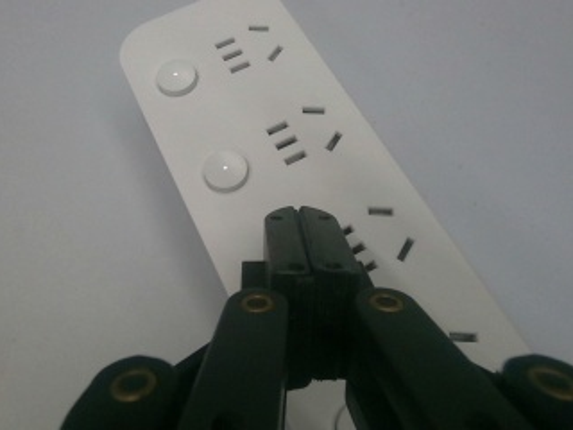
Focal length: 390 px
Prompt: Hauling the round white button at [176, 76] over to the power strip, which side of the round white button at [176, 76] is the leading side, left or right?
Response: right

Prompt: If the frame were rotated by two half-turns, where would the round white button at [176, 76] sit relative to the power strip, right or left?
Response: left

